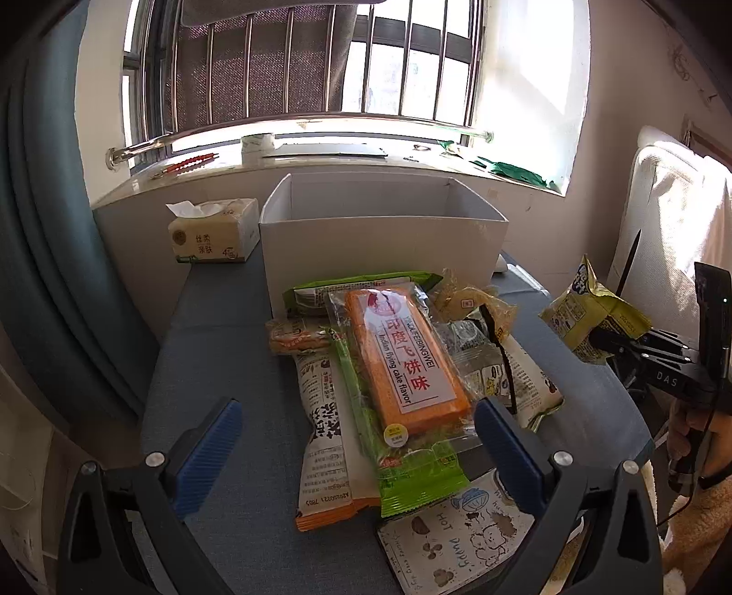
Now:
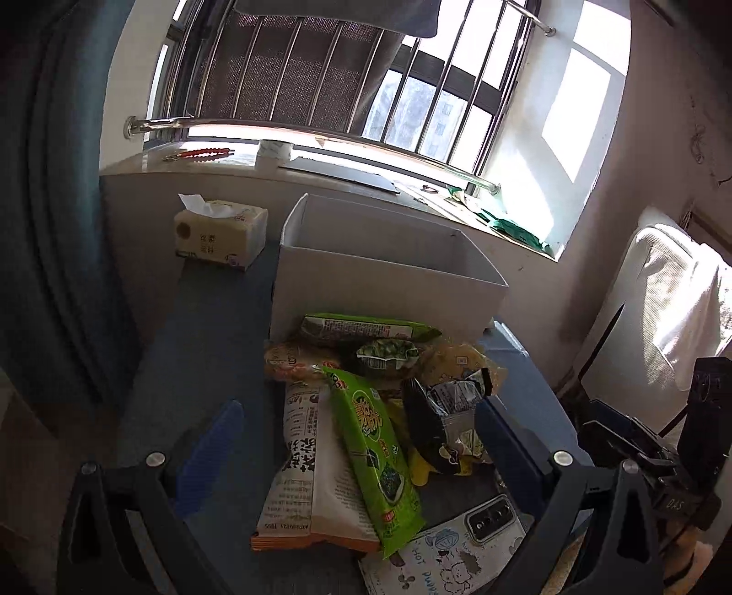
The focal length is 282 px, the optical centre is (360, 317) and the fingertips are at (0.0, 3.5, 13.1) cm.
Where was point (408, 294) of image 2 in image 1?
[400, 244]
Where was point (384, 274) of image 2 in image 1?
[369, 229]
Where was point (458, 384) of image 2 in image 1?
[454, 324]
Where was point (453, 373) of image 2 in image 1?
[457, 317]
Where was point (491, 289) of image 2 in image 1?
[488, 226]
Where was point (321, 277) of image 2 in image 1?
[306, 245]
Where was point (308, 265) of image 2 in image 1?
[290, 237]
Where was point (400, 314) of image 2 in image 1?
[395, 267]
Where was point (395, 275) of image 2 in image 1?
[380, 228]
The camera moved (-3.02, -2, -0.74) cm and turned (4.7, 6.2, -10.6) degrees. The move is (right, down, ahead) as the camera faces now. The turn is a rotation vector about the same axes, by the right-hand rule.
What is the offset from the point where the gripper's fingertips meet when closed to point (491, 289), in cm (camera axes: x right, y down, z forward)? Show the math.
Match in image 1: (488, 226)
Lens distortion: too large to triangulate
Depth ≈ 32.3 cm
Right of the camera ≈ 16.2 cm
Down from the camera ≈ -3.5 cm
Offset = (right, down, depth) − fingertips = (16.2, -3.5, 32.3) − (0.0, 3.5, 13.1) = (16.2, -7.0, 19.2) cm
Between the fingers? no
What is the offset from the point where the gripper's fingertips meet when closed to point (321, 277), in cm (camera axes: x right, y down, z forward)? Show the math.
Match in image 1: (306, 245)
Lens distortion: small
Without the rotation = (306, 245) rotated by (-4.7, -6.2, 10.6) degrees = (287, 256)
Disparity in x = 287 − 321 = -34 px
Pixels from centre = 287 − 360 = -73 px
Depth = (focal length × move right − pixels from centre × move ahead) / disparity = (282 × (-3.02) − (-73) × (-0.74)) / (-34) = (-851.64 − 54.02) / (-34) = -905.66 / (-34) = 26.6 cm
Right of the camera = (x − centre x) × depth / focal length = (321 − 360) × 26.6 / 282 = -3.7 cm
Down from the camera = (y − centre y) × depth / focal length = (277 − 317) × 26.6 / 282 = -3.8 cm
Offset = (right, down, depth) − fingertips = (-3.7, -3.8, 26.6) − (0.0, 3.5, 13.1) = (-3.7, -7.3, 13.5) cm
Between the fingers? no
